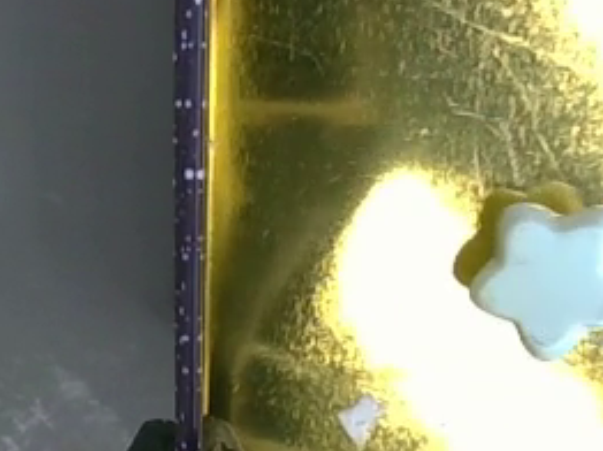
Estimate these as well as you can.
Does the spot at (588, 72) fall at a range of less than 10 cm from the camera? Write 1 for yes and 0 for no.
0
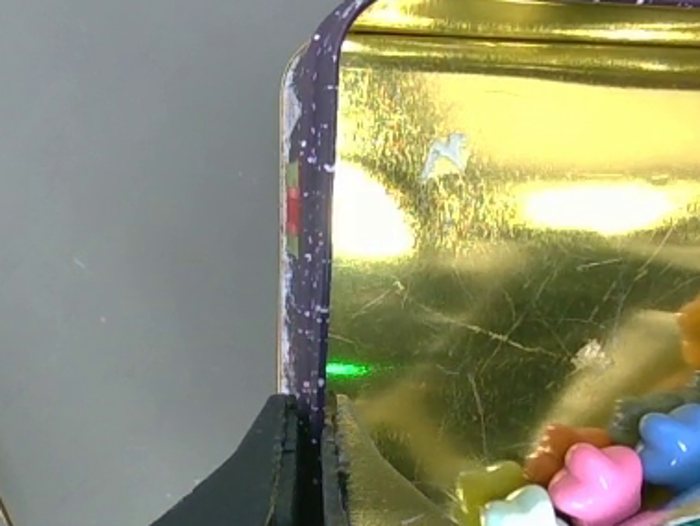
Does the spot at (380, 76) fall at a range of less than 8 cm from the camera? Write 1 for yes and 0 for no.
0
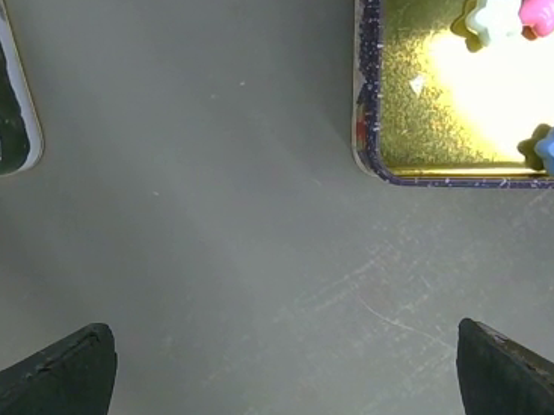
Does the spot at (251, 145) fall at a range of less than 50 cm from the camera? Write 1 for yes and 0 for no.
1
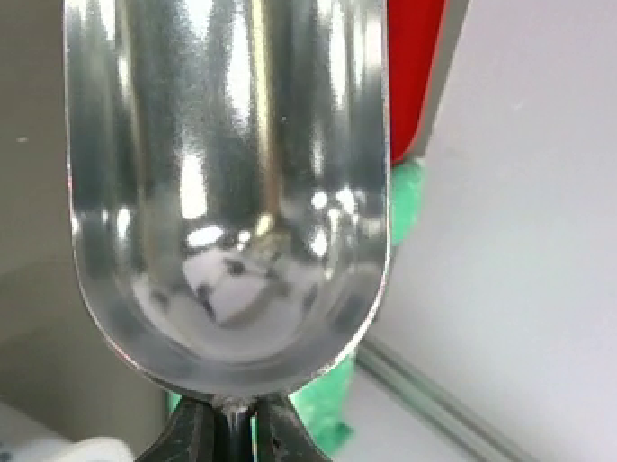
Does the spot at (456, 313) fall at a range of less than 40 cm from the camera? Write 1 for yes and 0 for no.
0
